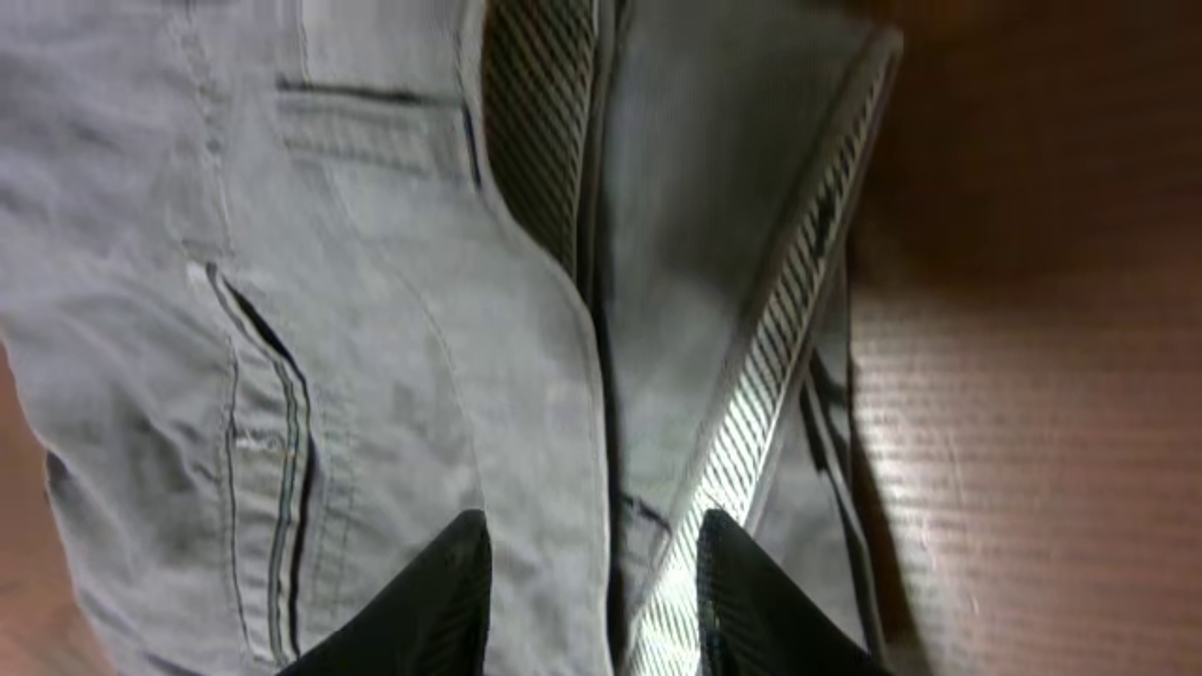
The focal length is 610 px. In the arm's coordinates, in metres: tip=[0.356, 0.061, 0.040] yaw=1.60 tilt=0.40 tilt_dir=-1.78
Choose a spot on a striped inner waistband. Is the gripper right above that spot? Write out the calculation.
Striped inner waistband: pixel (754, 432)
Spot straight below the gripper: (665, 445)
Error right in the image: about 0.018 m
Error up in the image: about 0.006 m
Image right, in the arm's axes = (cos(yaw), sin(yaw)) = (cos(1.60), sin(1.60)) = (-0.029, 1.000)
Image up, in the arm's axes = (-sin(yaw), cos(yaw)) = (-1.000, -0.029)
Move = error right * image right + error up * image up = 0.018 * (-0.029, 1.000) + 0.006 * (-1.000, -0.029) = (-0.007, 0.018) m
Goal = tip + move = (0.356, 0.061) + (-0.007, 0.018) = (0.349, 0.079) m
Distance to move = sqrt((-0.007)^2 + 0.018^2) = 0.019 m
Lined up (within 0.02 m)? 0.019 < 0.02, so yes
